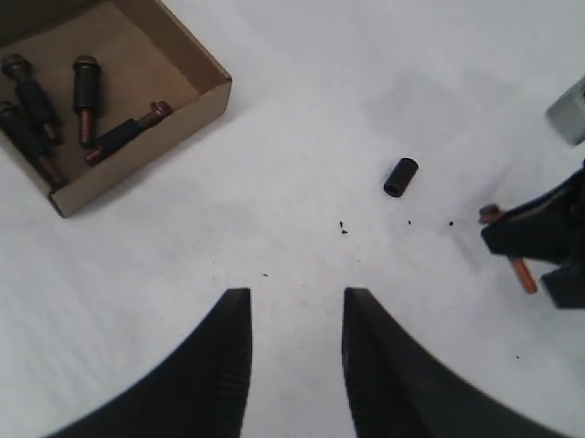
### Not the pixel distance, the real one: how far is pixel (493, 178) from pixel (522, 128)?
7.4 centimetres

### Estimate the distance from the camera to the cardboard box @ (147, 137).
30.6 centimetres

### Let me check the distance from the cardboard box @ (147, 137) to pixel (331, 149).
15.6 centimetres

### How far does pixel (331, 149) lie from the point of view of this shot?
39.1 centimetres

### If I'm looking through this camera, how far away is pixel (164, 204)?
33.6 centimetres

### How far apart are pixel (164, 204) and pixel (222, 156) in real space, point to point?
6.0 centimetres

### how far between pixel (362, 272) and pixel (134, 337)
17.3 centimetres

